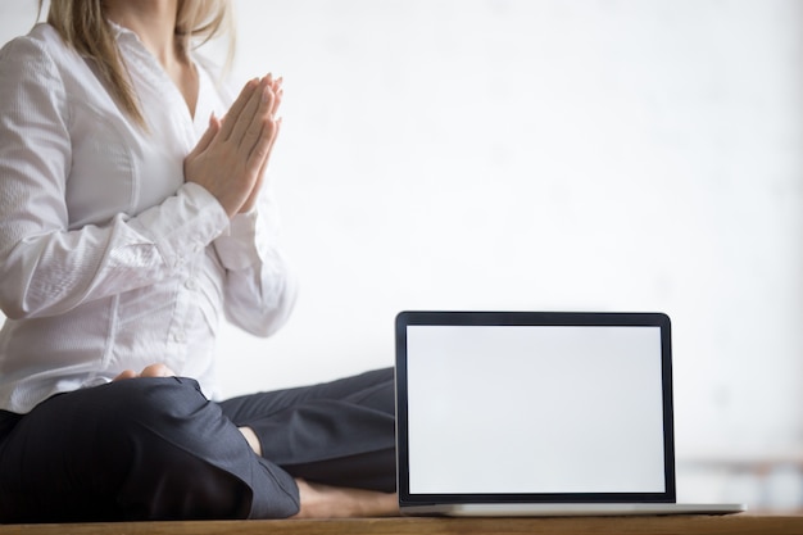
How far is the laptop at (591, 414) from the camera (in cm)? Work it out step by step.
Edge pixels: (401, 506), (743, 506)
Real span ≈ 38.3 cm
Apparent span = 743 - 401 = 342 px
Focal length ≈ 1810 px
Depth = focal length * real span / apparent span = 1810 * 38.3 / 342 = 202.7 cm
